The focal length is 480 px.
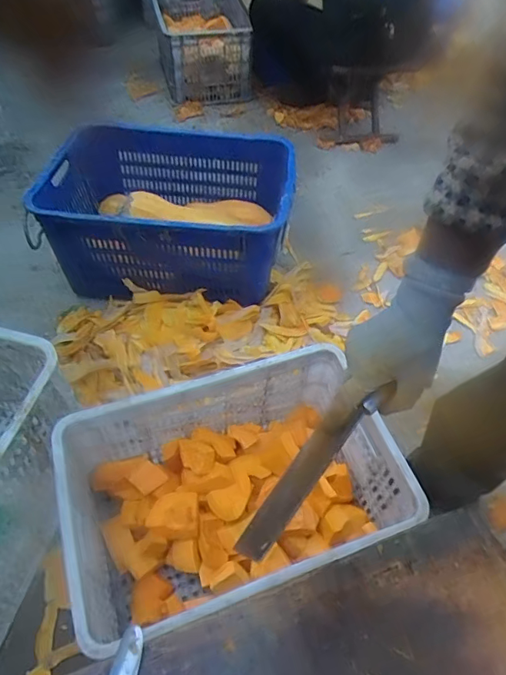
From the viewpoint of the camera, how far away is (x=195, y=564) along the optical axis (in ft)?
2.704

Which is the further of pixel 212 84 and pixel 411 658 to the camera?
pixel 212 84

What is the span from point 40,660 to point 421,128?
165.2cm

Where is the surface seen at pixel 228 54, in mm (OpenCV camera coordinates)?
(-70, -792, 1358)

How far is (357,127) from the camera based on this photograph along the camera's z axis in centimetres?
151.7

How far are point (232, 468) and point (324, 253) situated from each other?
0.695 m

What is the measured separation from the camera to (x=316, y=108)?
5.067ft

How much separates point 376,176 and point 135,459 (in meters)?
1.083

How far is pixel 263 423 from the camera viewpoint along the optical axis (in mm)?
979

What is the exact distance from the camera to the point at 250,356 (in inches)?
43.29

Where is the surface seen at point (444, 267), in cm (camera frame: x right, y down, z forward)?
(16.6, -6.1, 42.1)

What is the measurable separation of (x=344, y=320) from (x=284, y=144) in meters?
0.445

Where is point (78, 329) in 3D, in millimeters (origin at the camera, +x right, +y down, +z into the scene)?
(-417, -19, 1161)

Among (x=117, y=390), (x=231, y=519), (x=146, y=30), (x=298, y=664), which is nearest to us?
(x=298, y=664)

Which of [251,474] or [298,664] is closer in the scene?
[298,664]

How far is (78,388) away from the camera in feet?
3.506

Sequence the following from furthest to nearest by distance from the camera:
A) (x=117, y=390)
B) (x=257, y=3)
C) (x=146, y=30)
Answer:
(x=146, y=30)
(x=257, y=3)
(x=117, y=390)

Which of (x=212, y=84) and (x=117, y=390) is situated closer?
(x=117, y=390)

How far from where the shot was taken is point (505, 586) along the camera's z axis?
0.513 metres

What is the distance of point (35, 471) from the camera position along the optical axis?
81.2 cm

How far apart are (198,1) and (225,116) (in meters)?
0.344

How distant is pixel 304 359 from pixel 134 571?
0.476 meters

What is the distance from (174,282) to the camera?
3.714ft
